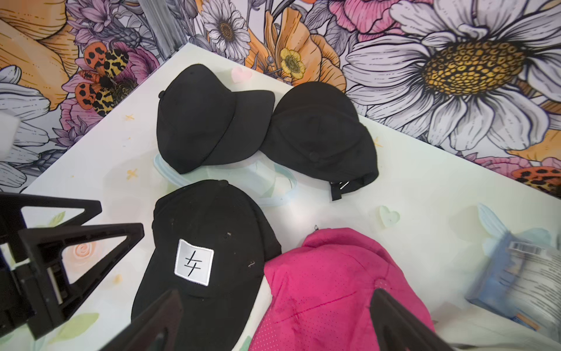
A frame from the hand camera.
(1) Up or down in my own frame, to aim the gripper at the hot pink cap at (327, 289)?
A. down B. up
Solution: A
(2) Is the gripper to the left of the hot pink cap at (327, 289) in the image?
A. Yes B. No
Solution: A
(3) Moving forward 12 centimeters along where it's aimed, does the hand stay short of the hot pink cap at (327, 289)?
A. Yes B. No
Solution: B
